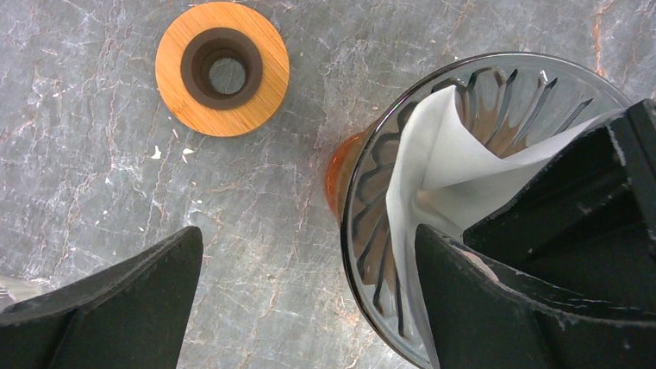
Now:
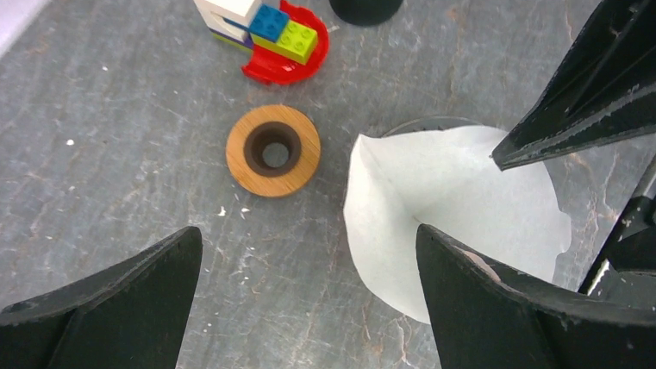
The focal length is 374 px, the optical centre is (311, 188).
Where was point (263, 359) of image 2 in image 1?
[218, 331]
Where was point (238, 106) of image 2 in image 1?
[171, 0]
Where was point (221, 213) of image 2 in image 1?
[156, 155]
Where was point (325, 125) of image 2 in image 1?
[296, 35]
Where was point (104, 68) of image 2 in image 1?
out of view
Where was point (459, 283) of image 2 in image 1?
on the gripper
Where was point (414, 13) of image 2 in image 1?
out of view
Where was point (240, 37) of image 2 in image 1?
out of view
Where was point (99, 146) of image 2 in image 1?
out of view
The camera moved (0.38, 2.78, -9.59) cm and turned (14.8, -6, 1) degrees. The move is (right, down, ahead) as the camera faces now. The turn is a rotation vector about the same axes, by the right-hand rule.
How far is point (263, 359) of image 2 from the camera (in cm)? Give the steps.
In image 1: (218, 331)
Lens distortion: small
With the camera's turn undone = (218, 331) rotated by (-14.8, 6, -1) degrees = (252, 454)
Shift in y = 454 - 359 = 95 px
Pixels from centre = 454 - 188 = 266 px
Depth = (focal length * move down - pixels from centre * move ahead) / shift = (374 * 2.78 - 266 * (-9.59)) / 95 = (1039.72 - (-2550.94)) / 95 = 3590.66 / 95 = 37.8 cm
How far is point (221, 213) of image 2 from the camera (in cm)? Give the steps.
In image 1: (156, 155)
Lens distortion: small
With the camera's turn undone = (156, 155) rotated by (-14.8, 6, -1) degrees = (199, 254)
Shift in y = 254 - 213 = 41 px
Pixels from centre = 254 - 188 = 66 px
Depth = (focal length * move down - pixels from centre * move ahead) / shift = (374 * 2.78 - 66 * (-9.59)) / 41 = (1039.72 - (-632.94)) / 41 = 1672.66 / 41 = 40.8 cm
